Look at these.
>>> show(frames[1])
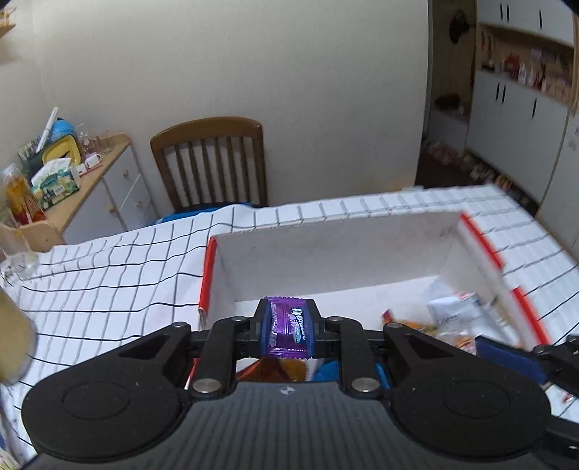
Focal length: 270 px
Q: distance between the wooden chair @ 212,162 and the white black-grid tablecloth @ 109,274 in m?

0.749 m.

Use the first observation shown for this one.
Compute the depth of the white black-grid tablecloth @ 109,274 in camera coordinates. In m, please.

0.370 m.

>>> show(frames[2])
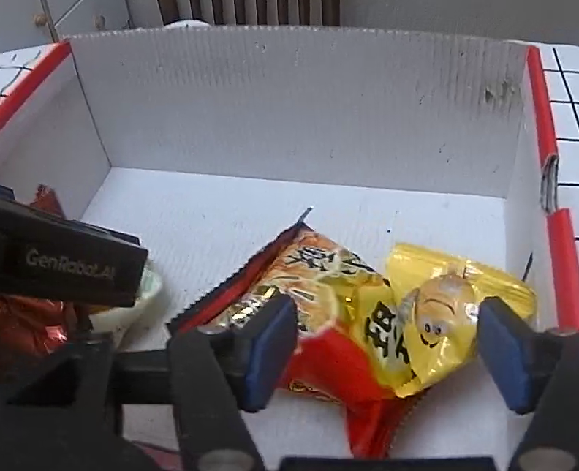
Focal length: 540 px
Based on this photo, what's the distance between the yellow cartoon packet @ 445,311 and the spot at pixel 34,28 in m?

0.888 m.

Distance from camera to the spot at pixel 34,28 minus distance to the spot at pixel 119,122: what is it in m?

0.476 m.

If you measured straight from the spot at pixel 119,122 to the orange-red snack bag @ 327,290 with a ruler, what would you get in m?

0.213 m.

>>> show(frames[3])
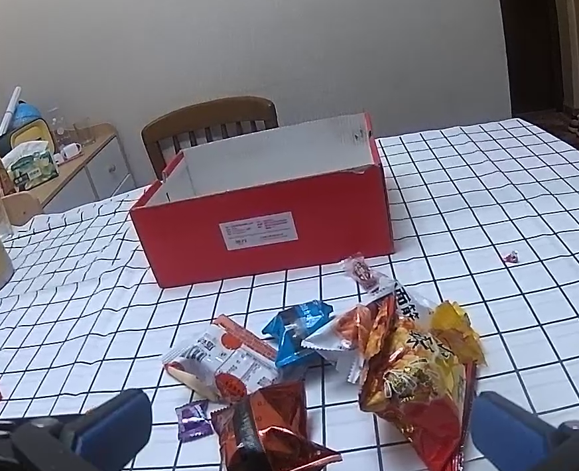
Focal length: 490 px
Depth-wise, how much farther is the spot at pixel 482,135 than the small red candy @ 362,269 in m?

0.313 m.

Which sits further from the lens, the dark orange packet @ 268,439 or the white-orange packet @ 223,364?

The white-orange packet.

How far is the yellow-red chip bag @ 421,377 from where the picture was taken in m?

0.273 m.

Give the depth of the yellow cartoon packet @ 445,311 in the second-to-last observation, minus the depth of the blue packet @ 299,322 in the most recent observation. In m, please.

-0.199 m.

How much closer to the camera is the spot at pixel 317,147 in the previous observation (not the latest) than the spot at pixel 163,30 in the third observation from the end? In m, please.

0.330 m.

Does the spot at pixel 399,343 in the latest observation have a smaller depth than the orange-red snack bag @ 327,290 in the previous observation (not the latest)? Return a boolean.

False

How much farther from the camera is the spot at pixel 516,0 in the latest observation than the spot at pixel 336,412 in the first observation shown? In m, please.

2.649 m.

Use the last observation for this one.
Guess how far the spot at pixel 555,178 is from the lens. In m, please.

0.605 m.

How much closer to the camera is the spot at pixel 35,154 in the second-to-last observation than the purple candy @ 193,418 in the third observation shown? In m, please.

0.069 m.

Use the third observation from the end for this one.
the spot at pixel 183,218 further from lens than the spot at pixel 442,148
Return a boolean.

False

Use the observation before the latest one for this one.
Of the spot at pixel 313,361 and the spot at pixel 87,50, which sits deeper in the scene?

The spot at pixel 87,50.

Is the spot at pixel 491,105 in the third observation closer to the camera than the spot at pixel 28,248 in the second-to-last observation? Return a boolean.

False

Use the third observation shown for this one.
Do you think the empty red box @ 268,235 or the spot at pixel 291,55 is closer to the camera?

The empty red box @ 268,235.

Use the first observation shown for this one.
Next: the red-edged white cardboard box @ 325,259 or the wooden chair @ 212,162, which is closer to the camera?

The red-edged white cardboard box.

